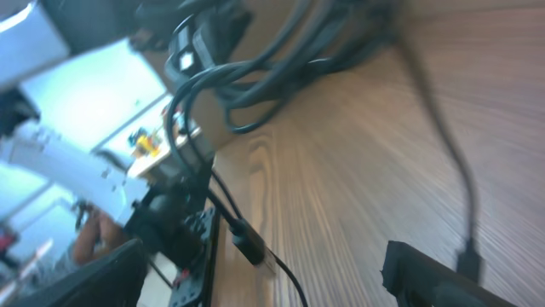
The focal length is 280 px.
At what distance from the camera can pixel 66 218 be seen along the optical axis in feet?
8.615

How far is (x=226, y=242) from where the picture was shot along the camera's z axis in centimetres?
51.8

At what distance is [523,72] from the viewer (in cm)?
40.0

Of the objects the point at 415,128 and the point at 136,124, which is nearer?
the point at 415,128

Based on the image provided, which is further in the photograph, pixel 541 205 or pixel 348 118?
pixel 348 118

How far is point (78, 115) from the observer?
7.713 ft

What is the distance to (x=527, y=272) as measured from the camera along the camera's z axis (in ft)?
0.742

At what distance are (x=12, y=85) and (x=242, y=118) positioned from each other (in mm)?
644

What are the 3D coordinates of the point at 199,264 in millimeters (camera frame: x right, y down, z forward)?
(-117, 187, 459)

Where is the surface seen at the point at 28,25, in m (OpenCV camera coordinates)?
(-0.243, -0.129, 0.276)

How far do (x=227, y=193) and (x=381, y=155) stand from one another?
14.84 inches

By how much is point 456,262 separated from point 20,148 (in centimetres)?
53.4

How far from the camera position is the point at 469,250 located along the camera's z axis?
26.3cm

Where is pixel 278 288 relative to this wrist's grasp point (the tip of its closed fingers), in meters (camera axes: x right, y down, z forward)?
(0.011, 0.145, 0.270)

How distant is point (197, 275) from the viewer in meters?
0.439

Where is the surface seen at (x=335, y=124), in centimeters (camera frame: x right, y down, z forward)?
(14.8, -6.2, 61.7)

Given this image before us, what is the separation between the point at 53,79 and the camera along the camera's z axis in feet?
7.332

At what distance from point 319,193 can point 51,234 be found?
10.300 feet

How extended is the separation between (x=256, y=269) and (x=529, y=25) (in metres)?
0.616

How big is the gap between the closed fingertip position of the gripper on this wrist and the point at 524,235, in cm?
27.8

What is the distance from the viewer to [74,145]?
1.342ft

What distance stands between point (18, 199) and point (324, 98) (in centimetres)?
313.7

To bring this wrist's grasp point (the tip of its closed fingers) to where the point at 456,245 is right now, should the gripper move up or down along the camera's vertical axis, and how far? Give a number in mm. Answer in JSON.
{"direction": "down", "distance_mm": 57}

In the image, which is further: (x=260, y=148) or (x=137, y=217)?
(x=260, y=148)

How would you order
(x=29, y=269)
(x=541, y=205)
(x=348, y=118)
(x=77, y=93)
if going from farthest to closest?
(x=77, y=93), (x=29, y=269), (x=348, y=118), (x=541, y=205)

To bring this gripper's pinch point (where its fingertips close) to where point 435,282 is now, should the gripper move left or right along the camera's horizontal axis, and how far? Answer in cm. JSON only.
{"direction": "right", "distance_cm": 4.2}

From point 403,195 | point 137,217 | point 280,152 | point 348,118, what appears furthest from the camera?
point 280,152
